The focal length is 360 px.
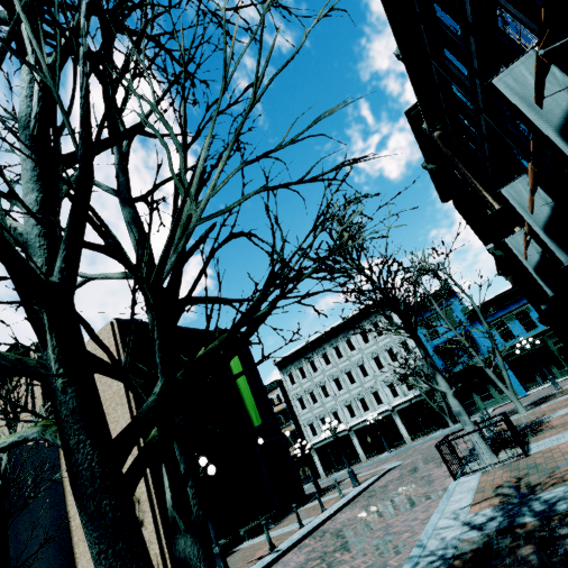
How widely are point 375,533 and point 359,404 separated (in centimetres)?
2887

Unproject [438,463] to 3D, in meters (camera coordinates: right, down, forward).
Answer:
(6.74, 7.91, 15.46)

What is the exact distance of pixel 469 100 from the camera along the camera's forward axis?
40.2 ft

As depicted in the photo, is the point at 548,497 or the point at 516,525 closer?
the point at 516,525

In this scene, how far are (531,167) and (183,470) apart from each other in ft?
30.6

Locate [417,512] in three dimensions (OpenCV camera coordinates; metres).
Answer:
(3.45, 5.99, 9.11)

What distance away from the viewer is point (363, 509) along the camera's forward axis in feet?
41.3

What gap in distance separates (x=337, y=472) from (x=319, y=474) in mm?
4398

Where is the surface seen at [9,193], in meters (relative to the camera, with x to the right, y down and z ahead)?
(-2.23, -0.72, 2.92)

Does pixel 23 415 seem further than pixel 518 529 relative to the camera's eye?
Yes

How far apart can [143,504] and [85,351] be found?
15.8 m

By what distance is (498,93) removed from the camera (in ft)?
32.7

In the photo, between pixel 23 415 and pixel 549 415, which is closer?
pixel 549 415

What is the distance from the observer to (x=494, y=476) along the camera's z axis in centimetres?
884

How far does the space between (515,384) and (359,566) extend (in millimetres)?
28528

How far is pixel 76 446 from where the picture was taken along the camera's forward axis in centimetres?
162

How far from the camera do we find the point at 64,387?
66.4 inches

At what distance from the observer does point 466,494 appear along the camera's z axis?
8215 millimetres

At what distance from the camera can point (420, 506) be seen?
952cm

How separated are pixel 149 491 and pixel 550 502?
46.4 feet

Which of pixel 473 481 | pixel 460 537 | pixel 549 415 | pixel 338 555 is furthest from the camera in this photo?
pixel 549 415

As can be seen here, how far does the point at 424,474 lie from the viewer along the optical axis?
1414 centimetres

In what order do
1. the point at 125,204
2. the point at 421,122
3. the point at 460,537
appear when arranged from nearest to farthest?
the point at 125,204 → the point at 460,537 → the point at 421,122
